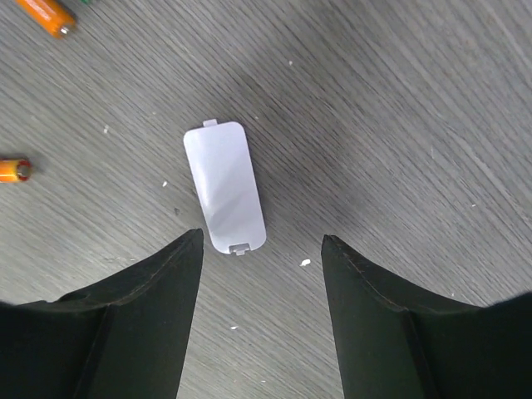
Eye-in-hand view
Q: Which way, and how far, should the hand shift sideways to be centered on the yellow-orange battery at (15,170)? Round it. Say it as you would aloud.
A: left by eleven centimetres
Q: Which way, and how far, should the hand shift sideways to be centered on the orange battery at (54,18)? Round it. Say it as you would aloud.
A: left by seven centimetres
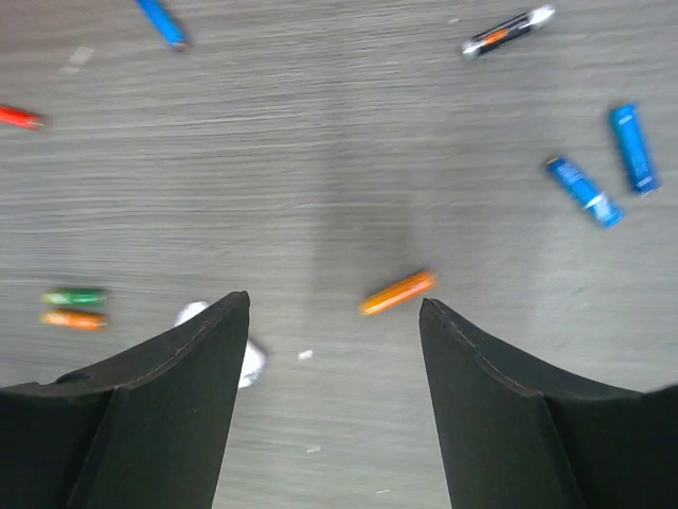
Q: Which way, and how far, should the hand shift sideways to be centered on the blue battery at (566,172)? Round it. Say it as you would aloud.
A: right by eleven centimetres
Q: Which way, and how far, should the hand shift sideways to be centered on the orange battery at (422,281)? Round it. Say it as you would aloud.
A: right by five centimetres
